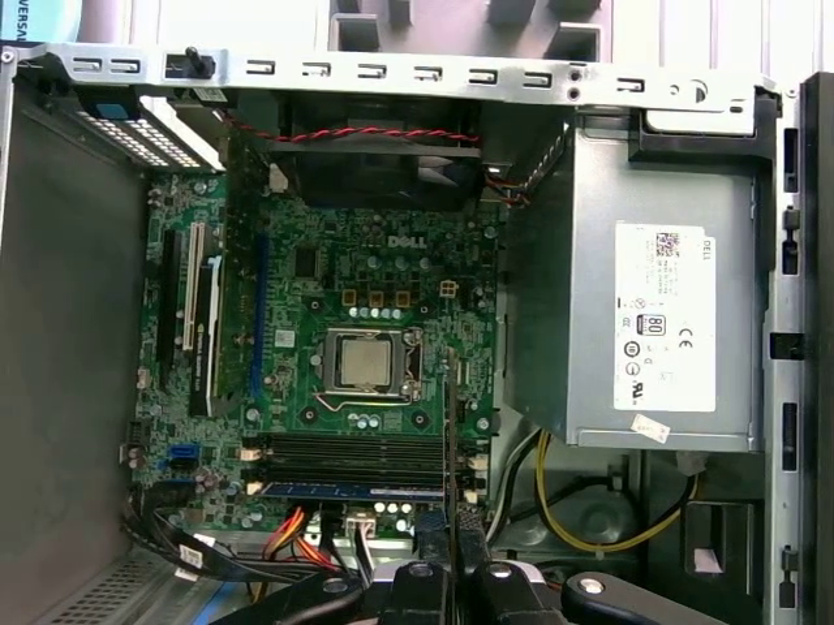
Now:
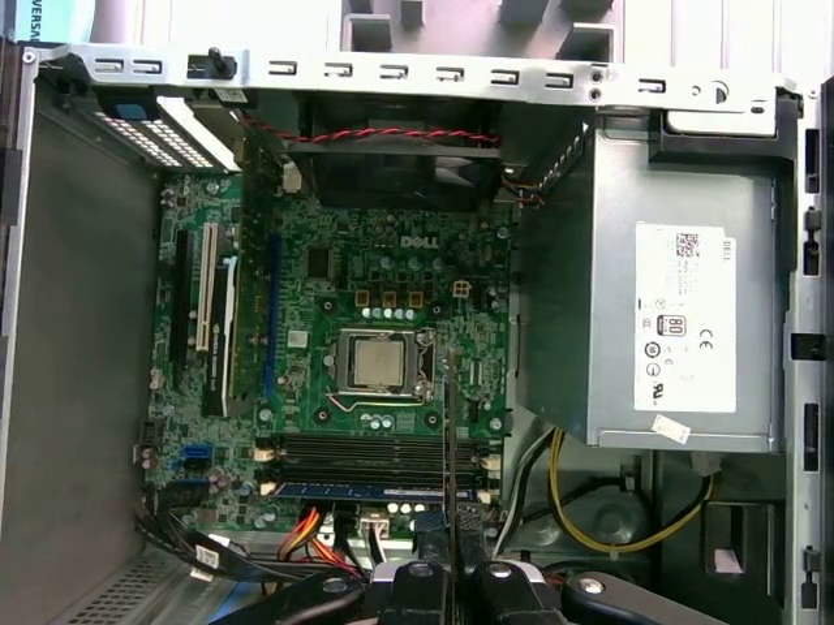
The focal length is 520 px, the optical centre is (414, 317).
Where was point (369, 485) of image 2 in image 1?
[356, 484]
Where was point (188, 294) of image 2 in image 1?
[175, 294]
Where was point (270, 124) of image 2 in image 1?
[250, 123]
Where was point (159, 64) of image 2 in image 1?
[137, 63]
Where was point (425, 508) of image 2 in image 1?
[412, 508]
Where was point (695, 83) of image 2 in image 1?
[673, 83]
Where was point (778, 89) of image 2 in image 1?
[757, 88]
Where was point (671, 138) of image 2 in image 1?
[650, 137]
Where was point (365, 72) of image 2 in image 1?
[343, 71]
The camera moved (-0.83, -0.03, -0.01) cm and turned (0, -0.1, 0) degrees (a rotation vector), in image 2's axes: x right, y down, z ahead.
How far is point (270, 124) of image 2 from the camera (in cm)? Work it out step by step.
Match in image 1: (250, 123)
Lens distortion: small
Without the rotation = (250, 123) rotated by (0, 0.1, 0) degrees = (251, 123)
Parallax in x = 251 − 270 = -19 px
Pixels from centre = 251 − 414 = -163 px
Depth = (focal length × move right − pixels from centre × move ahead) / parallax = (520 × (-0.83) − (-163) × (-0.01)) / (-19) = (-431.6 − 1.63) / (-19) = -433.23 / (-19) = 22.8 cm
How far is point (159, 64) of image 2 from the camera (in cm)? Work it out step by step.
Match in image 1: (137, 63)
Lens distortion: small
Without the rotation = (137, 63) rotated by (0, 0.1, 0) degrees = (138, 63)
Parallax in x = 138 − 159 = -21 px
Pixels from centre = 138 − 414 = -276 px
Depth = (focal length × move right − pixels from centre × move ahead) / parallax = (520 × (-0.83) − (-276) × (-0.01)) / (-21) = (-431.6 − 2.76) / (-21) = -434.36 / (-21) = 20.7 cm
